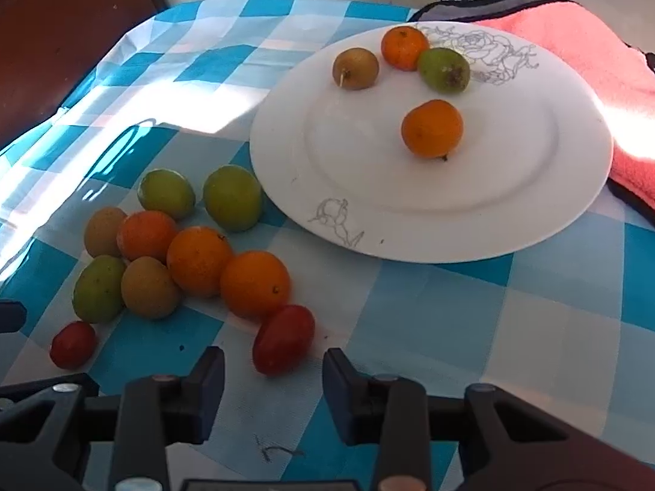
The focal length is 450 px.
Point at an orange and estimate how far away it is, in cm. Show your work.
Position in the image: (200, 251)
Edge pixels: (185, 292), (210, 227)
Apparent size = sqrt((210 - 185)**2 + (292 - 227)**2) = 70 px
True size ~ 3.1 cm
Depth = focal length * true size / apparent size = 450 * 3.1 / 70 = 19.9 cm
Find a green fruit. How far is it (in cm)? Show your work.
Position in the image: (230, 192)
Edge pixels: (214, 171), (253, 225)
Apparent size = sqrt((253 - 214)**2 + (225 - 171)**2) = 67 px
True size ~ 3.3 cm
Depth = focal length * true size / apparent size = 450 * 3.3 / 67 = 22.2 cm
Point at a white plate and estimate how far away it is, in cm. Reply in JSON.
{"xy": [527, 167], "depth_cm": 19.2}
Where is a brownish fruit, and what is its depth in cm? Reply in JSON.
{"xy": [357, 67], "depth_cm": 25.0}
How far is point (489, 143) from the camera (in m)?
0.210
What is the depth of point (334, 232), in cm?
19.4
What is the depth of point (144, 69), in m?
0.393
